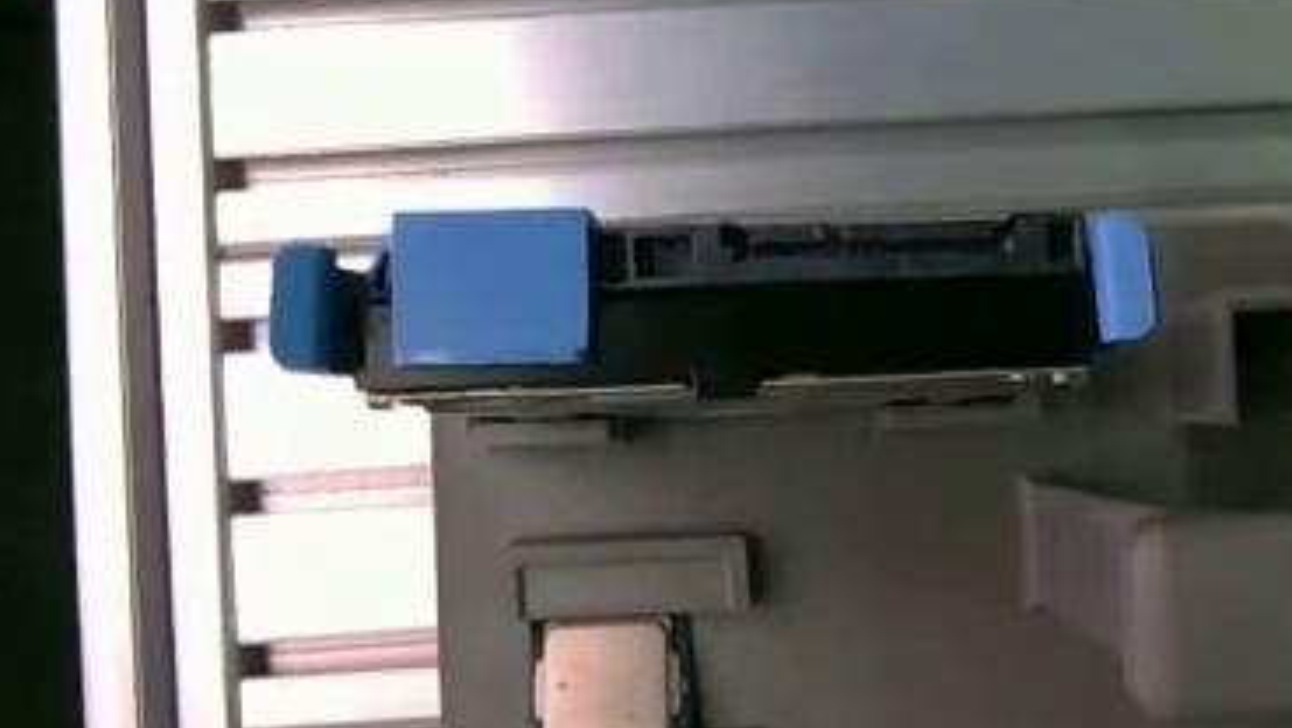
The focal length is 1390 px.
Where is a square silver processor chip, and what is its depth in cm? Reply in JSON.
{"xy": [607, 680], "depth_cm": 32.3}
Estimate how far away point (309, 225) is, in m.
0.341
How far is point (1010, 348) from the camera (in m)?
0.188
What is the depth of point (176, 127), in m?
0.340
